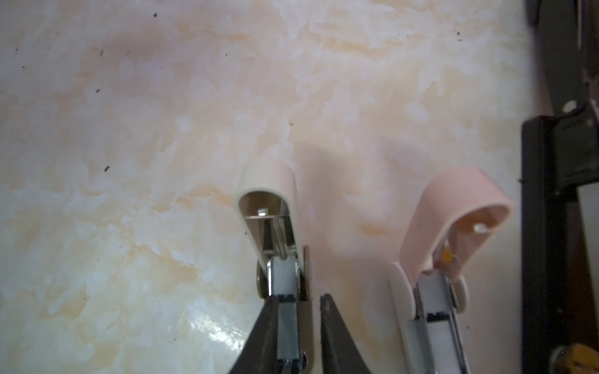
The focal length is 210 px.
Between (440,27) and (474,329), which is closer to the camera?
(474,329)

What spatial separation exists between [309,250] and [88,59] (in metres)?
0.26

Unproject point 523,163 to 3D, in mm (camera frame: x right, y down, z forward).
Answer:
(141, -14, 131)

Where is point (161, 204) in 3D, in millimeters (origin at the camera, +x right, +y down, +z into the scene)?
(-97, 12, 149)

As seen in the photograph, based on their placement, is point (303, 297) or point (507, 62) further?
point (507, 62)

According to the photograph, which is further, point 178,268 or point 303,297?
point 178,268

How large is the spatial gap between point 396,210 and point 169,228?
0.496 ft

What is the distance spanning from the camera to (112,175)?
158 millimetres

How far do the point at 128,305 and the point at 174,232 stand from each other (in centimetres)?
4.9

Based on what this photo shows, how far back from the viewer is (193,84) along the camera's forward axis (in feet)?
0.57

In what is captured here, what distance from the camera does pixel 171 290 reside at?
0.13 meters

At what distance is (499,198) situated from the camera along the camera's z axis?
2.43 inches

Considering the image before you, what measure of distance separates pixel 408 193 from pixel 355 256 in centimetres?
5.1

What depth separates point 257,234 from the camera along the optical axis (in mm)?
90

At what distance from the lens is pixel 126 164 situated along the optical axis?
6.28 inches

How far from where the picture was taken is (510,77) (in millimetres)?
148

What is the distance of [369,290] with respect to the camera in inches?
4.83

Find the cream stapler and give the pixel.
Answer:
[269,207]
